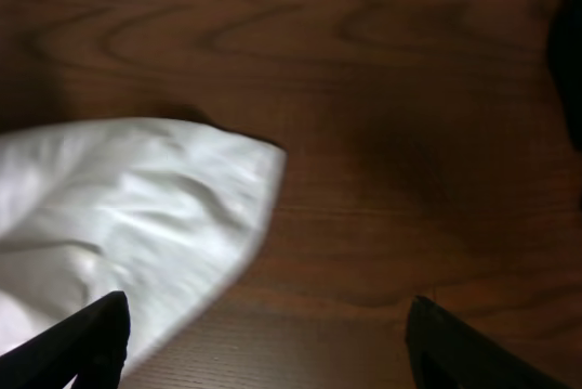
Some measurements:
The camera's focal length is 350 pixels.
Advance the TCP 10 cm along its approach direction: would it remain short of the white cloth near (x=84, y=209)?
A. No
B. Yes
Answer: B.
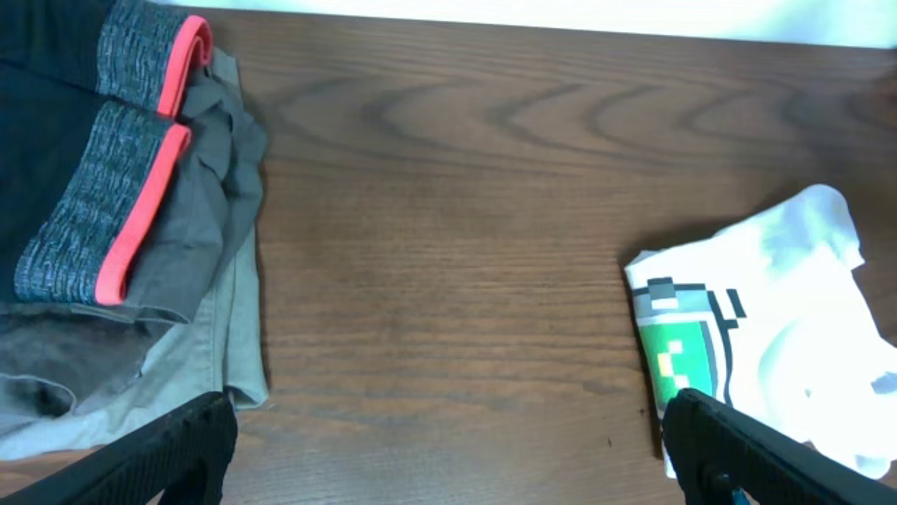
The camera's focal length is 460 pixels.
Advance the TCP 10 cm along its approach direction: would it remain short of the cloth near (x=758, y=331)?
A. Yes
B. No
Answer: A.
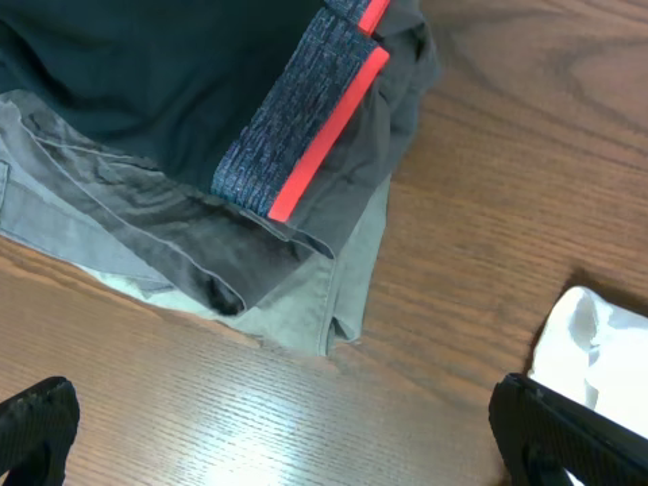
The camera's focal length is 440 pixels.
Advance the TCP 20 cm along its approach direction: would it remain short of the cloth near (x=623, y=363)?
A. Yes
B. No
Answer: B.
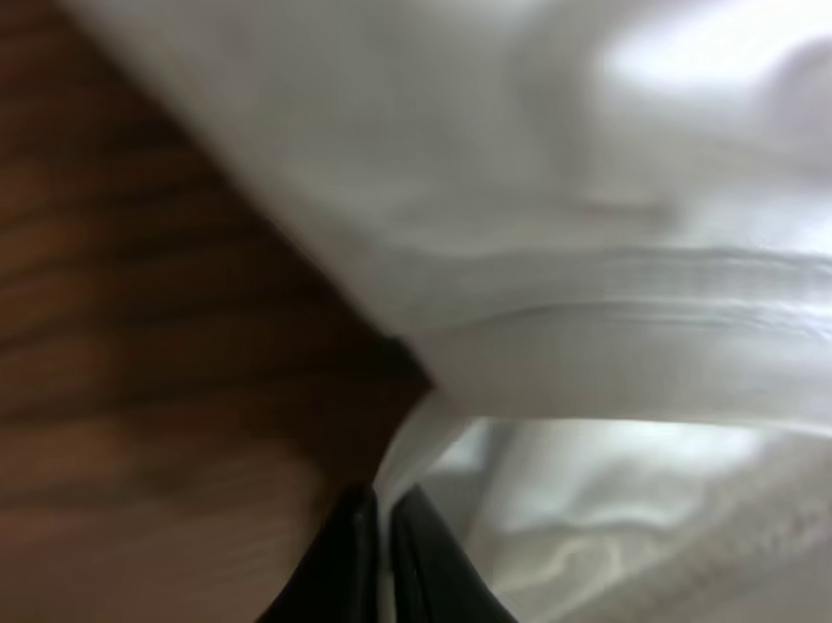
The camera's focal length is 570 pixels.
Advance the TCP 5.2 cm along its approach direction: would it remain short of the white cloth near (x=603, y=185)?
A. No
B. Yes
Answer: A.
